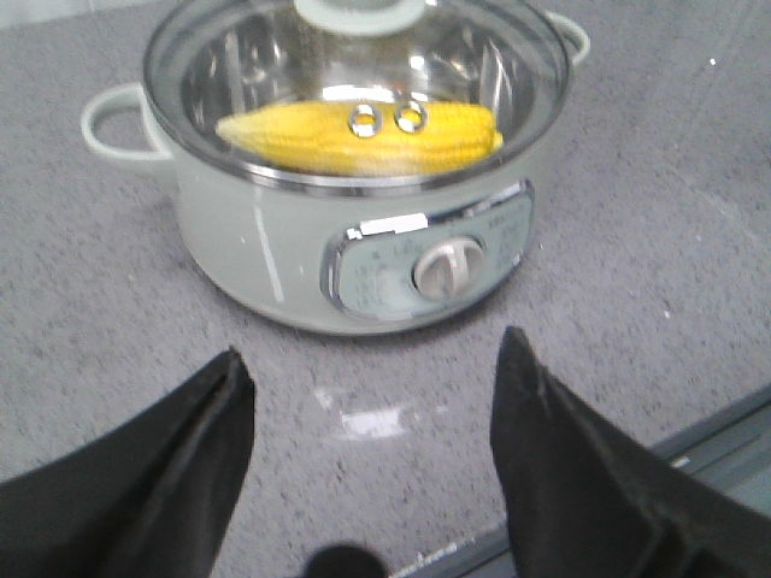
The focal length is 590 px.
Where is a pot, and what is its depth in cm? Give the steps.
Location: (354, 253)
Opposite edges: (117, 167), (548, 167)
Size in pixels = 548 - 117 = 431 px
Real size ≈ 22.3 cm
Depth = focal length · real size / size in pixels = 590 · 22.3 / 431 = 30.5 cm
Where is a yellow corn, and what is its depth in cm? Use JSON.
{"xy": [306, 135], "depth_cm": 36.7}
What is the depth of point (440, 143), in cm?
35.7
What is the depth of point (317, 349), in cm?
36.6
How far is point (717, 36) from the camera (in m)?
0.623
